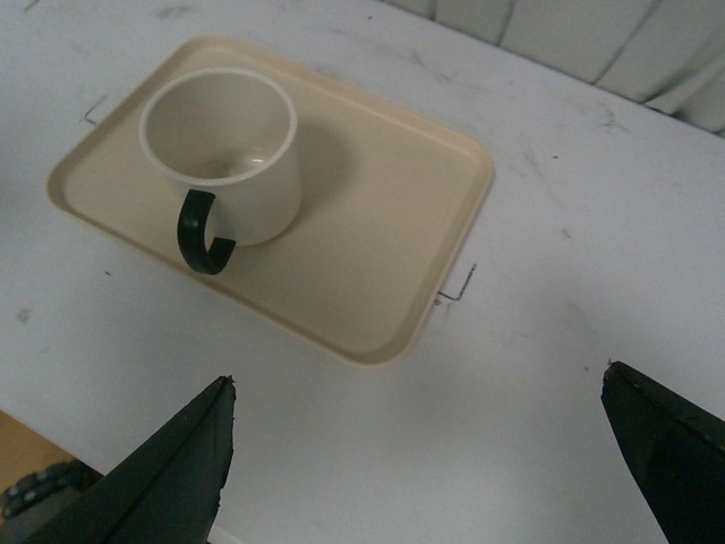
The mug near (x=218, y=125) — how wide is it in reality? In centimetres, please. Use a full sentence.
The real-world width of the mug near (x=218, y=125) is close to 7.6 centimetres.
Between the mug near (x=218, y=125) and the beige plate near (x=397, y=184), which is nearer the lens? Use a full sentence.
Of the beige plate near (x=397, y=184) and the mug near (x=218, y=125), the shallower in depth is the mug.
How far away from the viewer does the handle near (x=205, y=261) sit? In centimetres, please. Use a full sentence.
From the viewpoint of this photo, the handle near (x=205, y=261) is 28.1 centimetres away.
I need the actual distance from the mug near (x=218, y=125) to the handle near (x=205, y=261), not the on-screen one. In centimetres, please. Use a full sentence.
The vector from the mug near (x=218, y=125) to the handle near (x=205, y=261) has a length of 10.7 centimetres.
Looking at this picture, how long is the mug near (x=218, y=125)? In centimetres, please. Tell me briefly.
Lengthwise, the mug near (x=218, y=125) comes in at around 11.7 centimetres.
